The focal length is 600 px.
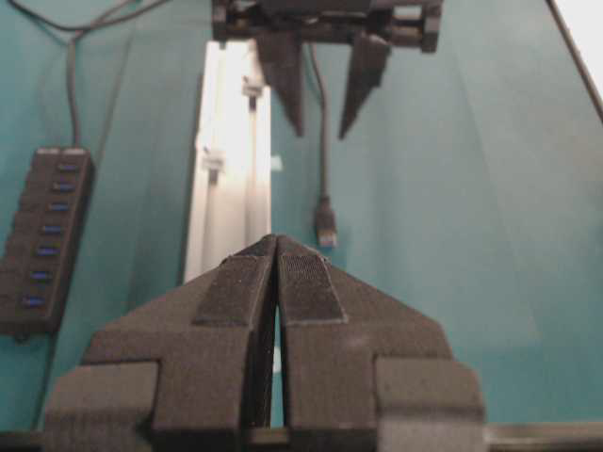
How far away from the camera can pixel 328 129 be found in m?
0.548

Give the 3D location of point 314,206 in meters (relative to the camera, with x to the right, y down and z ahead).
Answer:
(0.020, -0.014, 0.490)

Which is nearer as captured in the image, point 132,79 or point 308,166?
point 308,166

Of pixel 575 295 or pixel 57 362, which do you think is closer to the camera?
pixel 57 362

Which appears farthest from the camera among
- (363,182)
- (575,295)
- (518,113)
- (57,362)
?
(518,113)

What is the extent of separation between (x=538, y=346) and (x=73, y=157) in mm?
384

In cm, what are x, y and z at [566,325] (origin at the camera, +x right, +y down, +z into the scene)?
(19.9, 7.3, 42.9)

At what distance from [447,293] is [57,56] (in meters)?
0.439

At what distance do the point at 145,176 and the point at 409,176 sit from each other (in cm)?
22.4

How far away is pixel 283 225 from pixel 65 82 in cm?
26.8

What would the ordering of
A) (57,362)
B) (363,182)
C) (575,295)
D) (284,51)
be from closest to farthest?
(284,51)
(57,362)
(575,295)
(363,182)

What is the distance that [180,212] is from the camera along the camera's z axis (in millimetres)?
480

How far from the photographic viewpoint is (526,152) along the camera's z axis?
1.772 ft

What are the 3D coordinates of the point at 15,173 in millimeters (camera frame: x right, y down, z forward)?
(-228, -42, 498)

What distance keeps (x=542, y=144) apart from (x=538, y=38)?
0.567ft

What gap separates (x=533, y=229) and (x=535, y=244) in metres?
0.016

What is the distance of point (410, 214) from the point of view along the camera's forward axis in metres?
0.488

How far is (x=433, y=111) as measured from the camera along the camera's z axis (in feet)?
1.867

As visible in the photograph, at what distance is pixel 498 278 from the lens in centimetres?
45.3

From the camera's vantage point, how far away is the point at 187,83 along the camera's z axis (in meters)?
0.580

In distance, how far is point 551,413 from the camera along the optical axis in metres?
0.388

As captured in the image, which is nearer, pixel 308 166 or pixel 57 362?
pixel 57 362

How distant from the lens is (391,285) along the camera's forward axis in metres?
0.444
